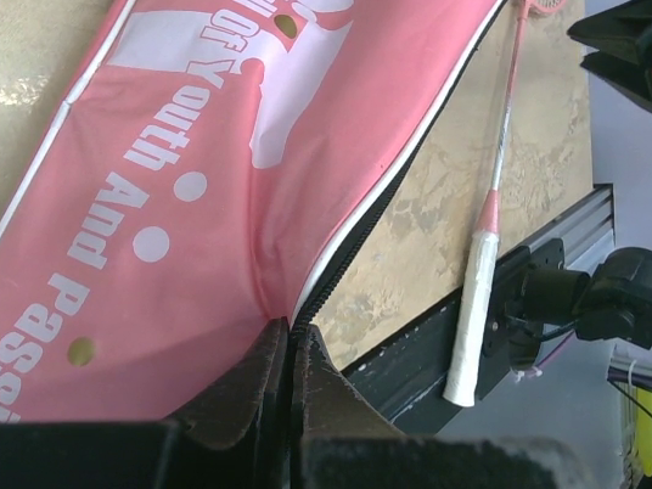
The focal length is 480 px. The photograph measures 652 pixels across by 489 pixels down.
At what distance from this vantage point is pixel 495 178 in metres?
0.494

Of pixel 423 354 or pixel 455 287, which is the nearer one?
pixel 423 354

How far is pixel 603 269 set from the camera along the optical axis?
0.458 meters

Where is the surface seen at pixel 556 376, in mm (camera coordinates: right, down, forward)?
(307, 176, 629)

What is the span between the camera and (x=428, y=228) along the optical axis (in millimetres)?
431

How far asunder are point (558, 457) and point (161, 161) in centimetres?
15.7

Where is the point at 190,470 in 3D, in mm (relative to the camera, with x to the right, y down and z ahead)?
(-12, 19, 40)

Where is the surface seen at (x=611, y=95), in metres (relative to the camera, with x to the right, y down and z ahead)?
(0.399, -0.208, 0.663)

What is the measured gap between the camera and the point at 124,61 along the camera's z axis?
194 millimetres

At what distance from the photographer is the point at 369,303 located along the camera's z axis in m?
0.385

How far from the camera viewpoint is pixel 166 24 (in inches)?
7.64

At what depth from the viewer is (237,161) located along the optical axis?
0.509 feet

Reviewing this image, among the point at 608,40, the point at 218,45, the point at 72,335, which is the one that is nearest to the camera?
the point at 72,335

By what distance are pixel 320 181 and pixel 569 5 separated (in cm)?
61.0

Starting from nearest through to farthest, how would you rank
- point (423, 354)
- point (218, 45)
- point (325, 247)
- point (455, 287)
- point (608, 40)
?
point (325, 247), point (218, 45), point (608, 40), point (423, 354), point (455, 287)

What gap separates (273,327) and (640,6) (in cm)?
38.5

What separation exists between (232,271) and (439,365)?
35.3 cm

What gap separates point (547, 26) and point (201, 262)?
1.870 feet

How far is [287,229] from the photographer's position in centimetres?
14.0

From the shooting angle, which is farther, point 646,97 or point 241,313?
point 646,97

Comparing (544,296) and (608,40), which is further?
(544,296)

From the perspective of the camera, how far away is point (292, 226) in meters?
0.140

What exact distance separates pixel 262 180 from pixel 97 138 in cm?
7.4
